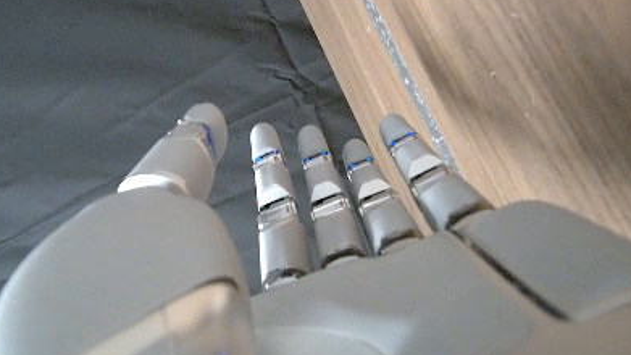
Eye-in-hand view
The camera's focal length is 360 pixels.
(1) Work out how far pixel column 181, row 26 is from the camera's viewpoint.
Solution: 0.583 metres
(2) What's the camera's distance to pixel column 2, row 160?
Solution: 0.611 metres
(3) Answer this for the image: pixel column 483, row 178 closer to the camera than pixel column 615, row 42? Return a boolean.
Solution: false
(4) Is the separation between pixel column 23, row 104 and the camera under 0.4 metres? Return a boolean.
Solution: false
(5) What's the range from the camera to pixel column 560, row 94?
Solution: 0.133 metres
